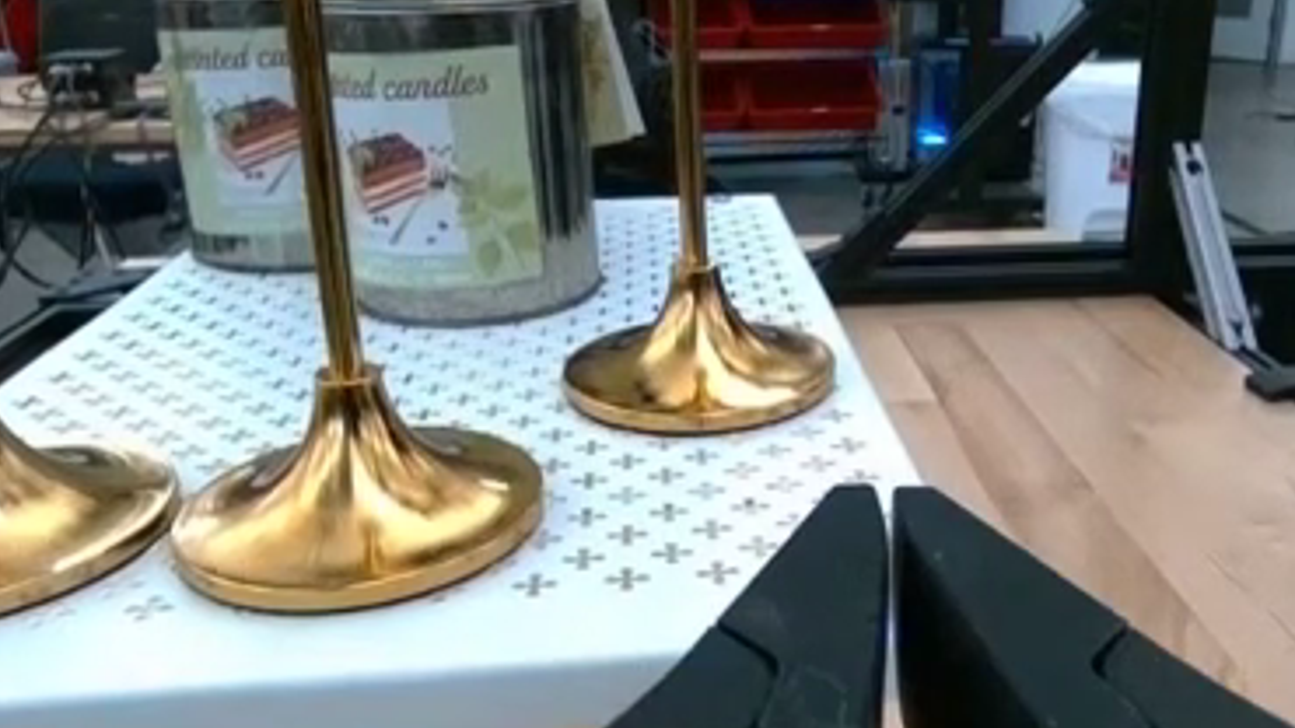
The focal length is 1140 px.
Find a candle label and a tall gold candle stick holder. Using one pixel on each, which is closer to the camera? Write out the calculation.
Candle label: pixel (432, 110), depth ≈ 30.5 cm
Tall gold candle stick holder: pixel (712, 372), depth ≈ 26.5 cm
Compare the depths: 26.5 < 30.5
Closer: tall gold candle stick holder
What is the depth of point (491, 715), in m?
0.18
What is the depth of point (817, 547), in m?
0.09
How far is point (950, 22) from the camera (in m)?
3.64
